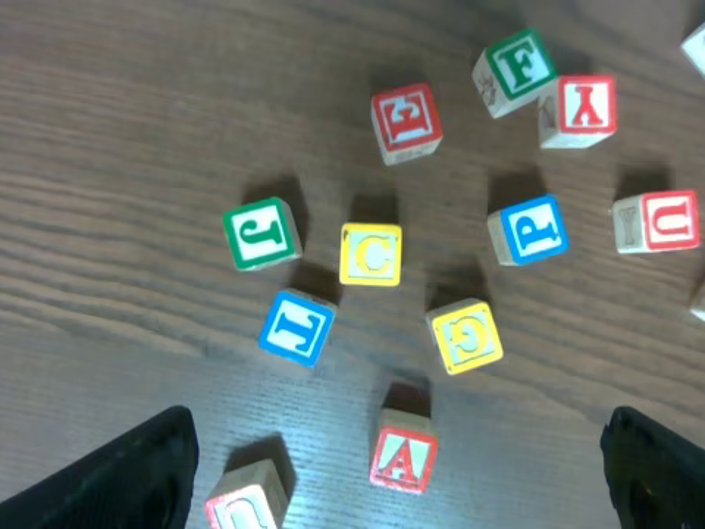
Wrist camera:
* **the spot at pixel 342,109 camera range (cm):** 26.8
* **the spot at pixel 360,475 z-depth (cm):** 26.8
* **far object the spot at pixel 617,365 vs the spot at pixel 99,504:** spot at pixel 617,365
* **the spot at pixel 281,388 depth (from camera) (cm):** 27.0
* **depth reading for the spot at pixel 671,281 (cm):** 26.1
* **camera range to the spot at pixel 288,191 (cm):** 27.0
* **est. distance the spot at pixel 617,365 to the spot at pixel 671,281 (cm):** 5.9
